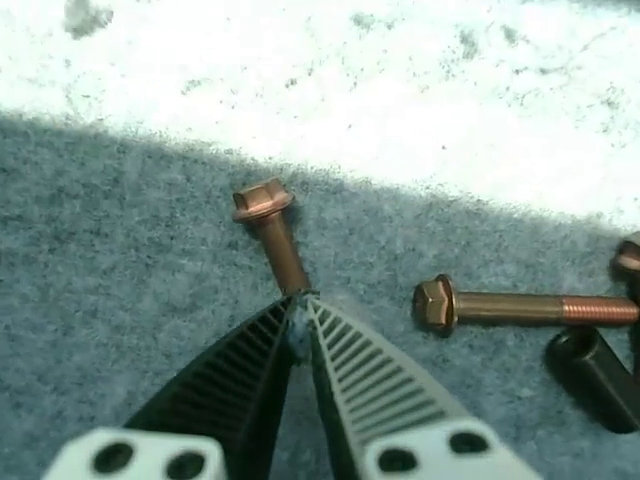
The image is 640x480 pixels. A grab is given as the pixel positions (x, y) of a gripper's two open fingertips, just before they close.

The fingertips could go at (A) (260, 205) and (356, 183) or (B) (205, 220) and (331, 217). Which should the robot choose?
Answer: B

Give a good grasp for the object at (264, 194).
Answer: [[199, 278], [352, 159]]

